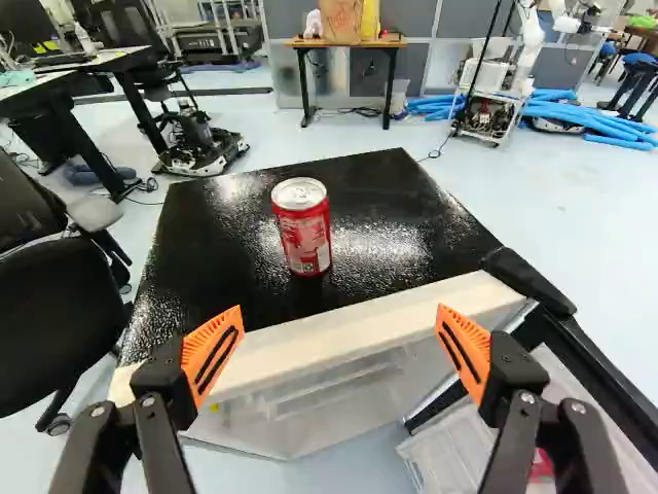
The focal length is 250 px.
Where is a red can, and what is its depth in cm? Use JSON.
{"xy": [303, 230], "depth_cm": 24.5}
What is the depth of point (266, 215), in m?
0.376
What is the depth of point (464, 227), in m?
0.353
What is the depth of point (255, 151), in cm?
227.9
